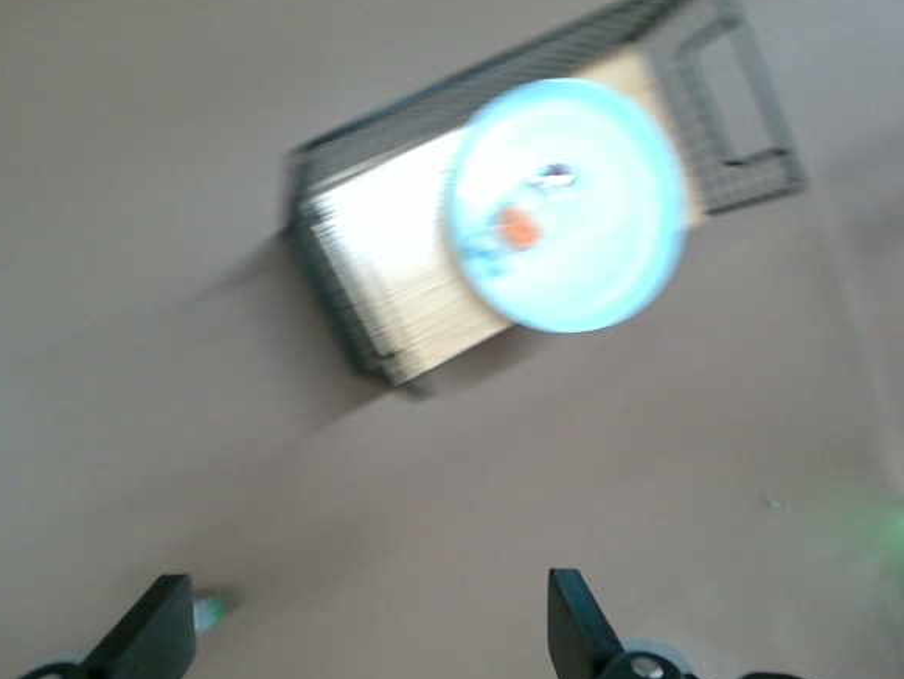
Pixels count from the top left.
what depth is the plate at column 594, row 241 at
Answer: 45.2 cm
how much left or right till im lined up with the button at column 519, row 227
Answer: right 8.7 cm
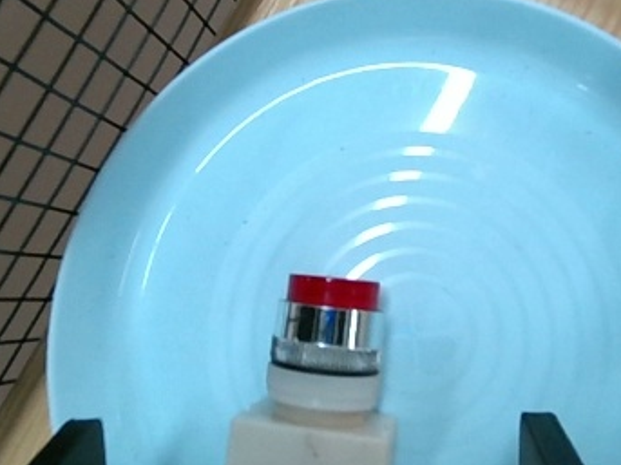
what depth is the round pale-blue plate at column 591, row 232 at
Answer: 18.2 cm
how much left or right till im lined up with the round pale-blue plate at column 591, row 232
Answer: right 7.0 cm
